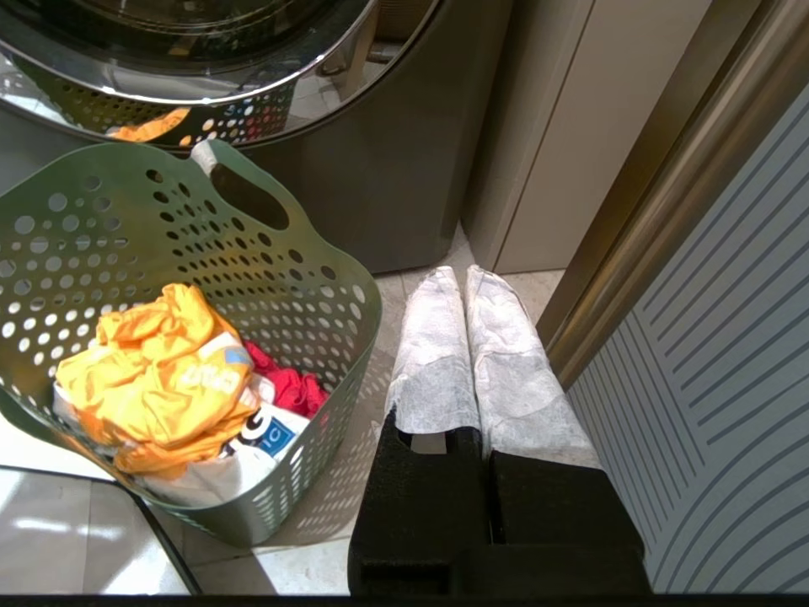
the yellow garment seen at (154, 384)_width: 19.9 cm
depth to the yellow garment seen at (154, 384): 63.6 cm
